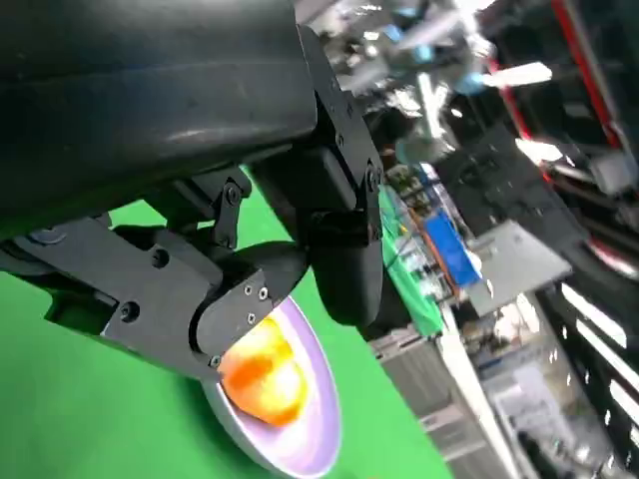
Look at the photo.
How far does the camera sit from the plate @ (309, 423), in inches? The plate @ (309, 423) sits about 14.4 inches away.
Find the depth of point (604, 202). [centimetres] Somewhere near 472.8 centimetres.
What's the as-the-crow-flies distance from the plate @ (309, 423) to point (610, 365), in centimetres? About 520.1 centimetres.
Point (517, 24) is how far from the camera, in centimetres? Roughly 466.6 centimetres.
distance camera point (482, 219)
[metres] Somewhere near 2.456 metres.
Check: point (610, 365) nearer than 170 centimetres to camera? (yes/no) no
